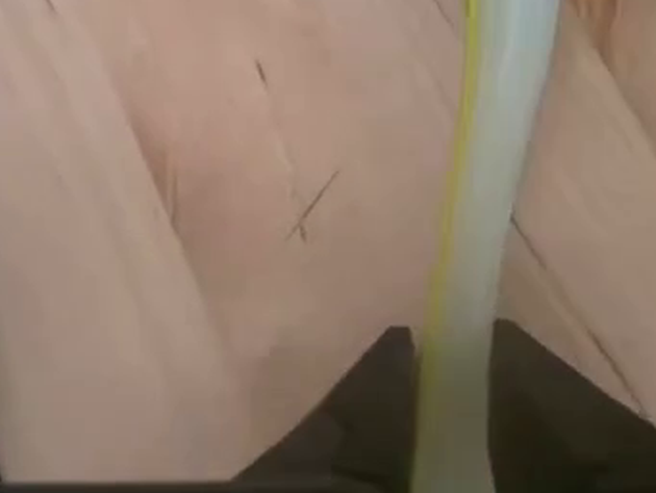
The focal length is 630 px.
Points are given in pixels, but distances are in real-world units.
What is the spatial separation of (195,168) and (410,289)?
0.175ft

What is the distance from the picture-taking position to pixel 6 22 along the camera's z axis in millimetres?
154

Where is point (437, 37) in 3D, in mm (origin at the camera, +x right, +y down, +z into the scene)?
(23, -43, 126)

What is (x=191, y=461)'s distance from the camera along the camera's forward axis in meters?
0.130

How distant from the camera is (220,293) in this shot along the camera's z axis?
0.435 ft

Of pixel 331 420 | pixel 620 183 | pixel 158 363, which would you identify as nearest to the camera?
pixel 331 420

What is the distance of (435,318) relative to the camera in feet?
0.382

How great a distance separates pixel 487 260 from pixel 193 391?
0.066m

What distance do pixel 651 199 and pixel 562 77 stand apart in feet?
0.096

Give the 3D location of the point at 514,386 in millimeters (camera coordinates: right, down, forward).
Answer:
(25, 19, 81)

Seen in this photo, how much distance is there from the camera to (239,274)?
0.132 meters

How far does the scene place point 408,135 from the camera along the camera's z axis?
126 mm

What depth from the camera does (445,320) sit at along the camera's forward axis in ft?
0.376

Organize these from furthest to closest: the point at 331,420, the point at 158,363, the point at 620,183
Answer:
the point at 158,363, the point at 620,183, the point at 331,420

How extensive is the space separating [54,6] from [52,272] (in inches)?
2.45

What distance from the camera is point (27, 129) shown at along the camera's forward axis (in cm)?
14.9

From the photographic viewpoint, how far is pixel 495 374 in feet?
0.292

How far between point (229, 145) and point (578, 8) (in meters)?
0.077

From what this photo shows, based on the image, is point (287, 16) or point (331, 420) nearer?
point (331, 420)

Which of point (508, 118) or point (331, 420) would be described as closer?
point (331, 420)

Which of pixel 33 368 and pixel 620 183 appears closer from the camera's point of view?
pixel 620 183

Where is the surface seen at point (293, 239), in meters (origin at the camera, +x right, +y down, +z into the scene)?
(-0.007, -0.001, 0.130)

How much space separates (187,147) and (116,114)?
1.9 centimetres
